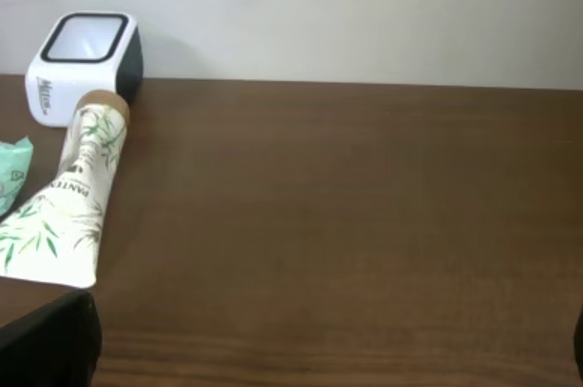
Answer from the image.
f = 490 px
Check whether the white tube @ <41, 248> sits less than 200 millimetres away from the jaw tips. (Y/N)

N

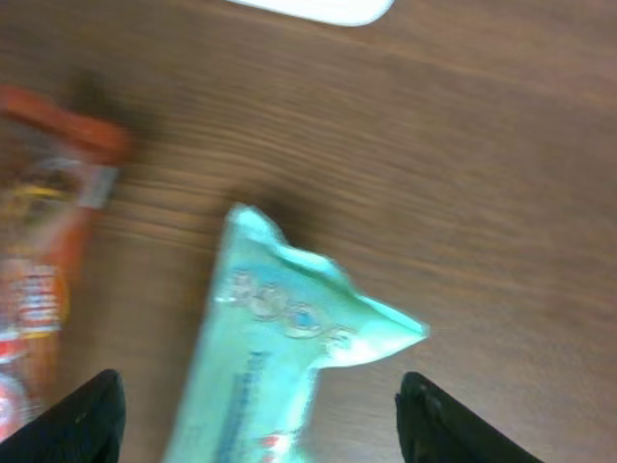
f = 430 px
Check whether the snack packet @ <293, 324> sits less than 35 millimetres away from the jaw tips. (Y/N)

N

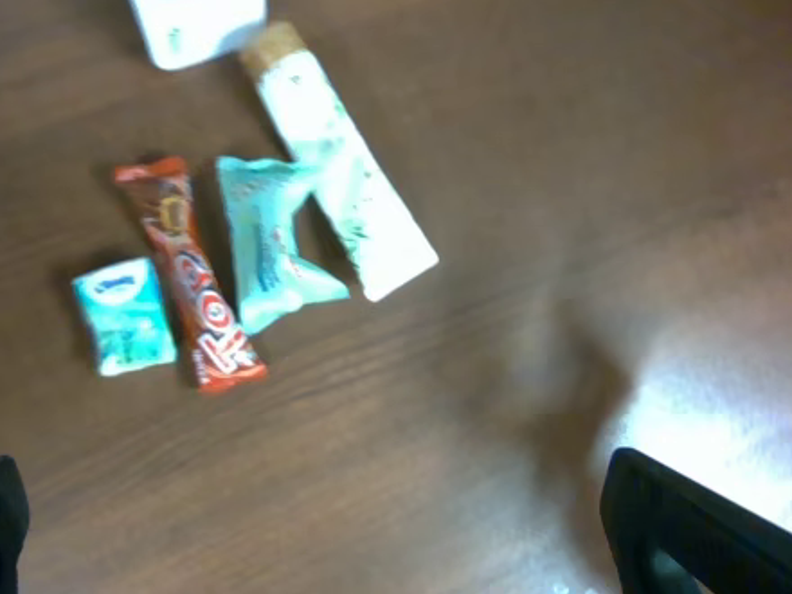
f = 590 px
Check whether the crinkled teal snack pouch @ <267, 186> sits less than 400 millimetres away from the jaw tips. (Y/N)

Y

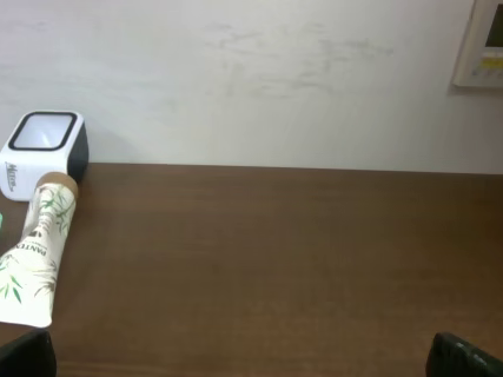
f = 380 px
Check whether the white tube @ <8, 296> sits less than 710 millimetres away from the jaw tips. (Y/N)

Y

